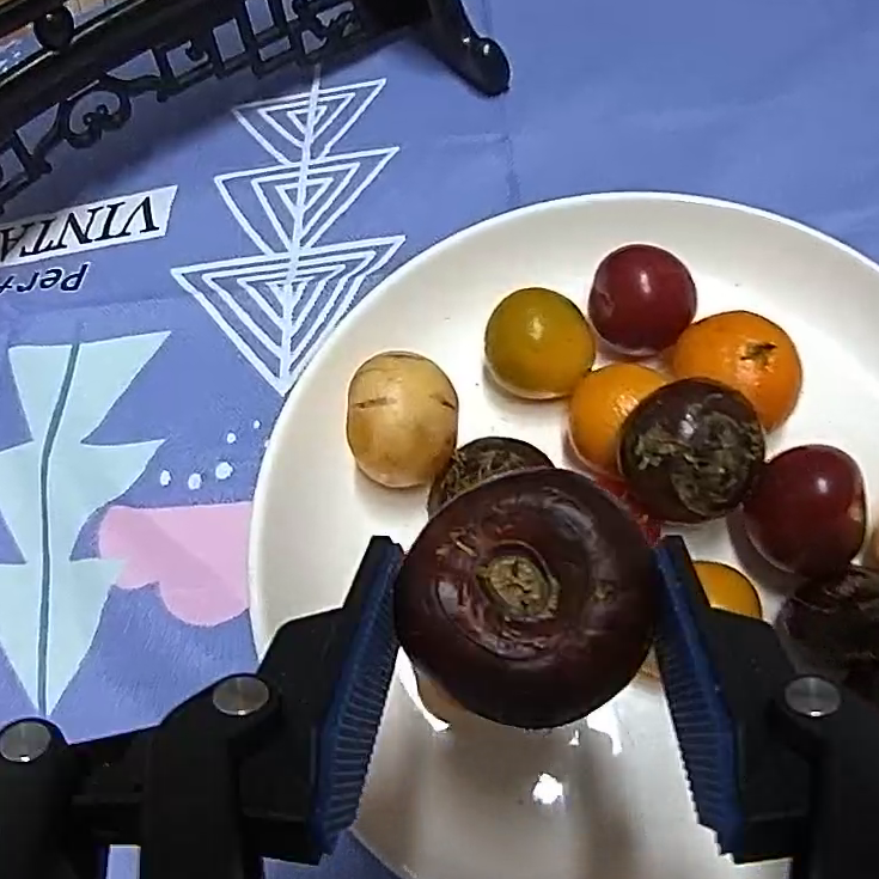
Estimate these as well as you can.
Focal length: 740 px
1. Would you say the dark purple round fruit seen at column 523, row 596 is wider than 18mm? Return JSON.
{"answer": true}
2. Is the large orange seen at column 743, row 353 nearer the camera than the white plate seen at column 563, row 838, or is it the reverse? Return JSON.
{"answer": "white plate"}
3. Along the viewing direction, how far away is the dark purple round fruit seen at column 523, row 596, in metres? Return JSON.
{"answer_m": 0.106}
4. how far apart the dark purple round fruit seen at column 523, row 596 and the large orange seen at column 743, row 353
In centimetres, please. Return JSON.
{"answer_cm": 14.1}
